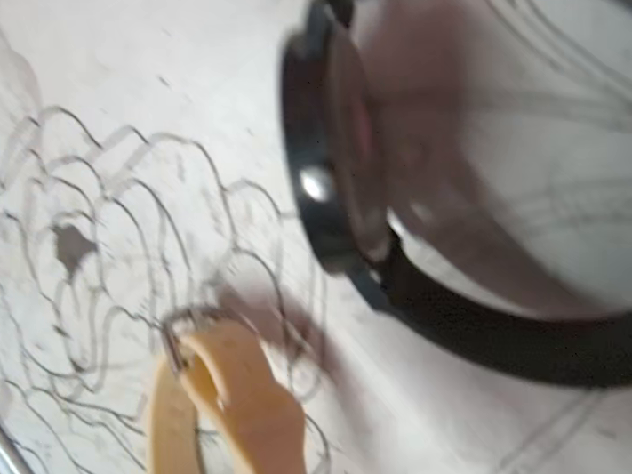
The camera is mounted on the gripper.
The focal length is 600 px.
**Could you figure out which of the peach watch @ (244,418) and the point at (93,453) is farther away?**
point at (93,453)

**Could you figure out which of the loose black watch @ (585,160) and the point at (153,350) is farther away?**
point at (153,350)

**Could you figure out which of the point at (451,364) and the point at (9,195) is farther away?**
point at (9,195)

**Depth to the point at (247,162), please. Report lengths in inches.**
5.3

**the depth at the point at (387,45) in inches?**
4.6

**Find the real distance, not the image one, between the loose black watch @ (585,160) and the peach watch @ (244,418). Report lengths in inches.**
3.0

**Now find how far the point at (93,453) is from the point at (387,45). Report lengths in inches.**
5.4

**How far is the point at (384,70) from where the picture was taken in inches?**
4.6

